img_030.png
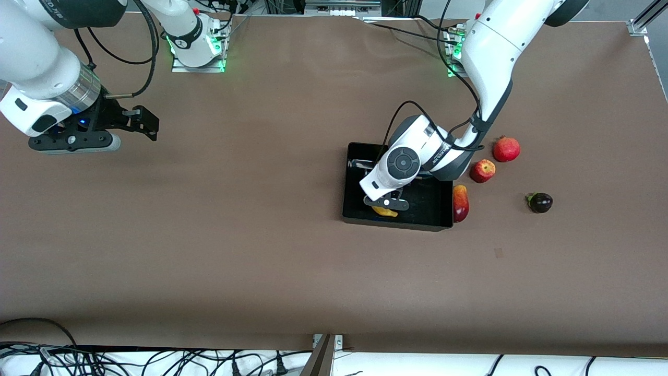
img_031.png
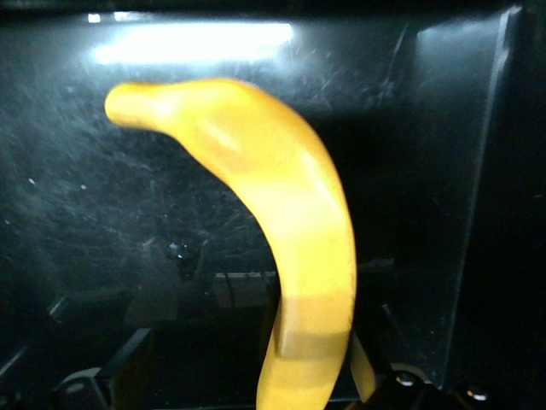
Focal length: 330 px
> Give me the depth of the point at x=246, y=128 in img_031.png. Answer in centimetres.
11.4
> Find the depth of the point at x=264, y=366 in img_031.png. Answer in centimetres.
15.6
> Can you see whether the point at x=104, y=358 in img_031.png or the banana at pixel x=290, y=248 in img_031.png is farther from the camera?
point at x=104, y=358 in img_031.png
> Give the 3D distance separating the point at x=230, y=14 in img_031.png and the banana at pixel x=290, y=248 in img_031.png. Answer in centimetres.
9.4
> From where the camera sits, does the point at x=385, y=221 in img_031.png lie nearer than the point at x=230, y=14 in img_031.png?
No
